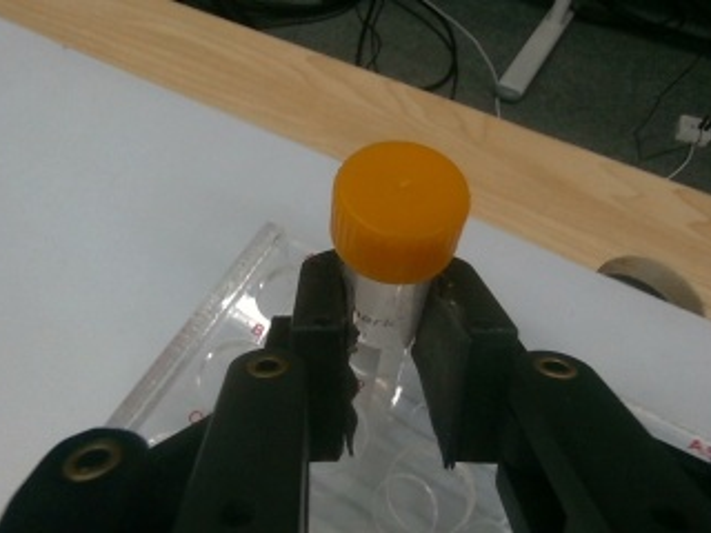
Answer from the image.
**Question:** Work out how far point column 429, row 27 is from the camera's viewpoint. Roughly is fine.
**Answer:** roughly 142 centimetres

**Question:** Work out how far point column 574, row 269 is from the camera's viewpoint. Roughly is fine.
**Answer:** roughly 22 centimetres

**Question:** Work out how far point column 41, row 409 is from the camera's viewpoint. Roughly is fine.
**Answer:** roughly 17 centimetres

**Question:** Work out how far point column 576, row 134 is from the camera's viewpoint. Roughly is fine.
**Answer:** roughly 119 centimetres

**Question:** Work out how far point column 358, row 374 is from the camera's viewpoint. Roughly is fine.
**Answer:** roughly 9 centimetres

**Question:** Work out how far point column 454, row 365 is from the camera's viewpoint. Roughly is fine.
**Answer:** roughly 8 centimetres

